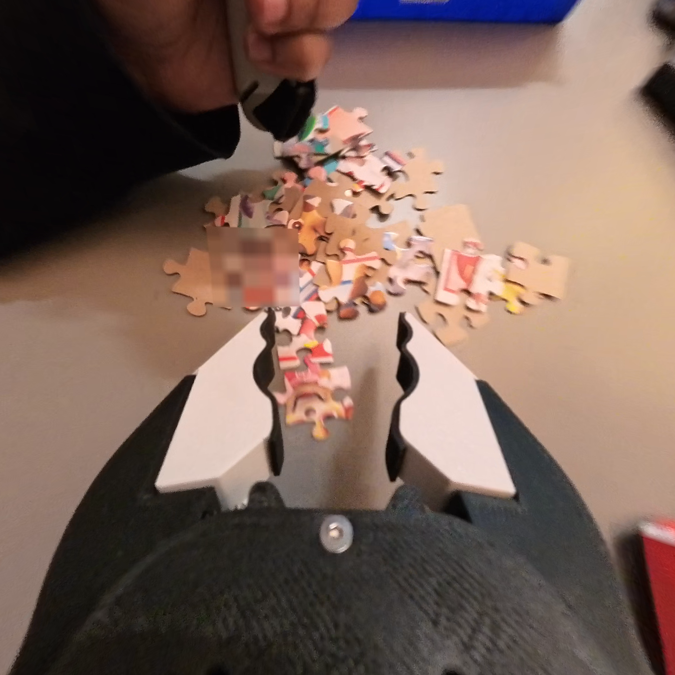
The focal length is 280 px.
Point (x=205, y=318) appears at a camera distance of 181 mm.
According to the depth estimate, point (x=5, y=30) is 102 mm from the camera.
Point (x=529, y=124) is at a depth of 228 mm.
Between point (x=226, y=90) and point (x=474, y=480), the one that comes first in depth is point (x=474, y=480).
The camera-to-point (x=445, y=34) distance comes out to 242 mm.
